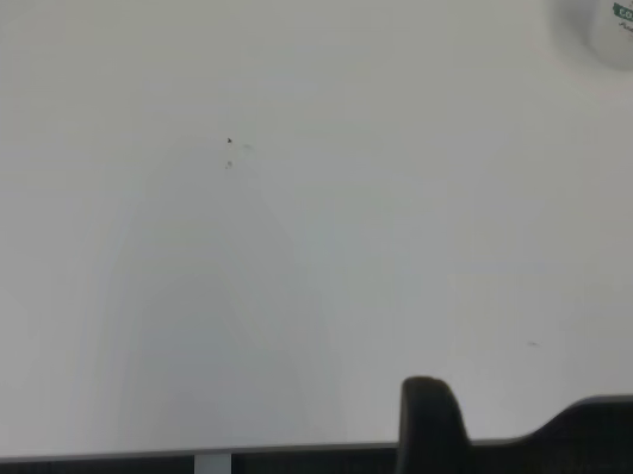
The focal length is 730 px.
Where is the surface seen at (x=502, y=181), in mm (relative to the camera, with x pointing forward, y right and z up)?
(549, 138, 41)

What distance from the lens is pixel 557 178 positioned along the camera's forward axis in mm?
551

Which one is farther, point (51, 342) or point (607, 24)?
point (607, 24)

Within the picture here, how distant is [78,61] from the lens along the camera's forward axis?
60.2 centimetres

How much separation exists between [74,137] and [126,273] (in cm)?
12.8

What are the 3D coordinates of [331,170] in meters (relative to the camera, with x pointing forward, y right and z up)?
(0.553, 0.012, 0.050)

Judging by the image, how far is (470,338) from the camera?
49.1cm

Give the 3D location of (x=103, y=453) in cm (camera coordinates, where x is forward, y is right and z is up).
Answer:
(45.6, -13.4, -13.7)

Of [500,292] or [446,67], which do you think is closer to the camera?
[500,292]

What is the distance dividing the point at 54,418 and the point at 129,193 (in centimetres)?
17.1

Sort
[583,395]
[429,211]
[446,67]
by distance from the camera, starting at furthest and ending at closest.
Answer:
[446,67] → [429,211] → [583,395]

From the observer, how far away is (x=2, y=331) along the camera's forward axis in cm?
49.1

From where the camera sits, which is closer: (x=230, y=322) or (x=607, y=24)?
(x=230, y=322)

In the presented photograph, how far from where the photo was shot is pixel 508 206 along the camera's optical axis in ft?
1.770

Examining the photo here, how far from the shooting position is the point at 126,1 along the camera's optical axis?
2.074 feet

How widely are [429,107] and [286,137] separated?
11.5cm

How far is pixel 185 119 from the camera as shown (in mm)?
575

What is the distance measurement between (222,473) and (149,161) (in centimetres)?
74.7

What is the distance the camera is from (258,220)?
533 millimetres

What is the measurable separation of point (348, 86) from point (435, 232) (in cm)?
14.6

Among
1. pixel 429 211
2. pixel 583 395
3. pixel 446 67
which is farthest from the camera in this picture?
pixel 446 67

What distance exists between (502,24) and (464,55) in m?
0.047

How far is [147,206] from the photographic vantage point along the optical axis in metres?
0.538
